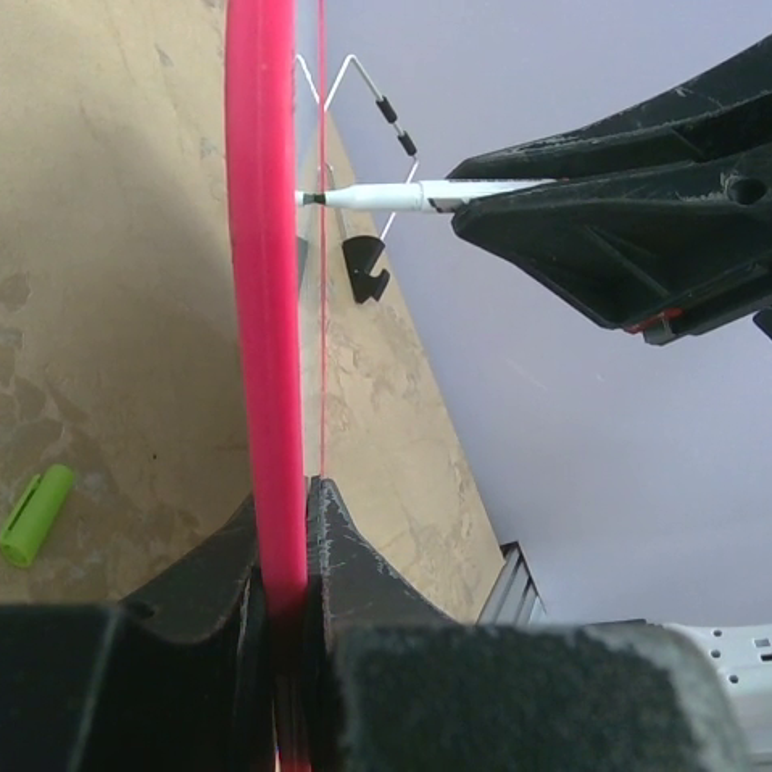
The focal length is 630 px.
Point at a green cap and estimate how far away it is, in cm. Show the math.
Location: (36, 514)
Edge pixels: (8, 562), (59, 465)
Size in pixels = sqrt((59 - 8)^2 + (562 - 465)^2) = 110 px
Physical size ≈ 4.2 cm
Distance = focal length * physical size / size in pixels = 630 * 4.2 / 110 = 24.1 cm
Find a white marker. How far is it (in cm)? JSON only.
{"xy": [373, 197], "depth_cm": 18.4}
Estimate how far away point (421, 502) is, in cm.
58.4
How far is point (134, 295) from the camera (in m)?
0.338
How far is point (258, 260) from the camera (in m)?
0.070
